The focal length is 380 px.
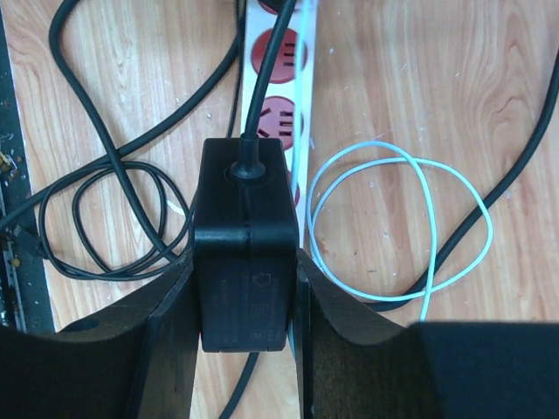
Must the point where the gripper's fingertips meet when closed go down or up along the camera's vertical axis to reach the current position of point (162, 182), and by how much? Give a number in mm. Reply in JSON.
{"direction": "up", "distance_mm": 38}

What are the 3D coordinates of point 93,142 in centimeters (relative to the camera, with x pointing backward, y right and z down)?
(-27.1, -13.8, -4.9)

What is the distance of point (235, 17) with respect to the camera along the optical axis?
0.28 metres

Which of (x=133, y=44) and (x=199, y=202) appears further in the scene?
(x=133, y=44)

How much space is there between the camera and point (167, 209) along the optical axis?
10.81 inches

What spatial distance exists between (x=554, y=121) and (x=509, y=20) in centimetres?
8.4

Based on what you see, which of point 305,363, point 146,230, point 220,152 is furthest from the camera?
point 146,230

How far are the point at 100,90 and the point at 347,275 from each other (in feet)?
0.75

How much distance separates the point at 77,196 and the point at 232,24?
0.17 meters

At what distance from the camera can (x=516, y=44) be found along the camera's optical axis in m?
0.29

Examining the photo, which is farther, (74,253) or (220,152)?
(74,253)

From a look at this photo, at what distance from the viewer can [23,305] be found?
0.901ft

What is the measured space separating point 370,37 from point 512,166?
144mm

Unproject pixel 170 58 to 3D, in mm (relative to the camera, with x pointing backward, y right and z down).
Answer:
(-273, -81, -112)

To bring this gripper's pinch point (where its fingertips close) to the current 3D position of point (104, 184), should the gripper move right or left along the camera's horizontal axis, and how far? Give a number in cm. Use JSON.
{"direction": "left", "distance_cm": 11.7}

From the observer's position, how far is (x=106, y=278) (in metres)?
0.26

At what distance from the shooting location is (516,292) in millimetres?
291

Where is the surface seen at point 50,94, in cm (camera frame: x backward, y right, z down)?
(-26.9, -17.0, -8.5)

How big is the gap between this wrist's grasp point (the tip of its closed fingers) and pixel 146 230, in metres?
0.14

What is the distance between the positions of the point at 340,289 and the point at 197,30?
0.24 meters

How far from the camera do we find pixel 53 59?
26.8 cm

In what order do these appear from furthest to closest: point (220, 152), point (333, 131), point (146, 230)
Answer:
point (333, 131) > point (146, 230) > point (220, 152)

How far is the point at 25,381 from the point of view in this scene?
0.04m

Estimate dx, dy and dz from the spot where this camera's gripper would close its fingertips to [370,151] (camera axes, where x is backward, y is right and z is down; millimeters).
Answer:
(-135, 80, -62)

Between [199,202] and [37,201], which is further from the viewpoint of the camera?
[37,201]

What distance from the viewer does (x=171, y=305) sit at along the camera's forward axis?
87 mm

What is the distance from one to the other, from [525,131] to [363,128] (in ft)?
0.41
